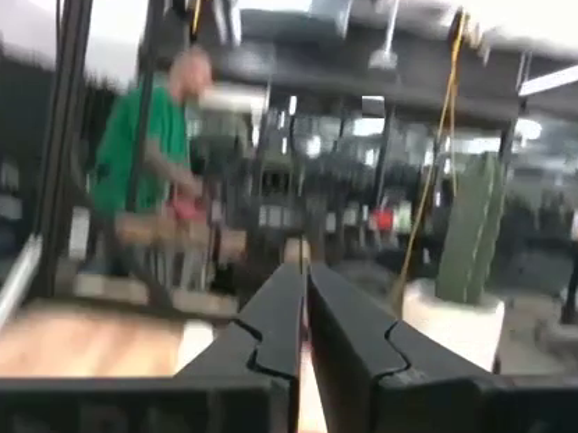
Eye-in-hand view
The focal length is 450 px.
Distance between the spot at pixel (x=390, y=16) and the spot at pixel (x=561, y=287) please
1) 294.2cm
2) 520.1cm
1)
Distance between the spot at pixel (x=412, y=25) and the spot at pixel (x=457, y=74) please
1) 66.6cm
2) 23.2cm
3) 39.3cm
1)
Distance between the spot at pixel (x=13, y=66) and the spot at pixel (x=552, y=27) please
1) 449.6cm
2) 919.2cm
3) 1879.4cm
1)
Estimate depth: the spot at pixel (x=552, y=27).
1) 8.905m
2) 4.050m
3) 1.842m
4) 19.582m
2)
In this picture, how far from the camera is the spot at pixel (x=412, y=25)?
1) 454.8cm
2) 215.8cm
1)
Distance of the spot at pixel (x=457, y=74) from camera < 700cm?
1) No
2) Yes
2)
